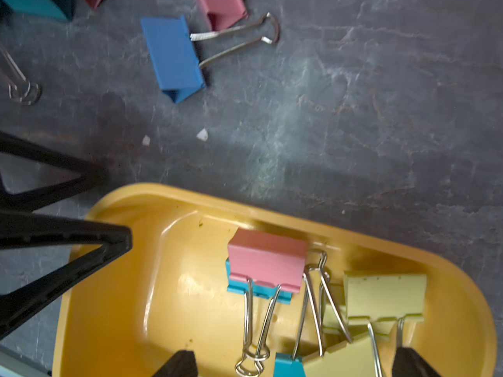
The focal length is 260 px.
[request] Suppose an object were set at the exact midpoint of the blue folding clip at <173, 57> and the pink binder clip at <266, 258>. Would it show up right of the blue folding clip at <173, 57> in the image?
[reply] yes
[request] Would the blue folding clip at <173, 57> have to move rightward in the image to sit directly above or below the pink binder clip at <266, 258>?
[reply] yes
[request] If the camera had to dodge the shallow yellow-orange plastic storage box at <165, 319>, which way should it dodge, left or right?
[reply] right
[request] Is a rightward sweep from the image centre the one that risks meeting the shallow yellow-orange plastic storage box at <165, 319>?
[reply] no
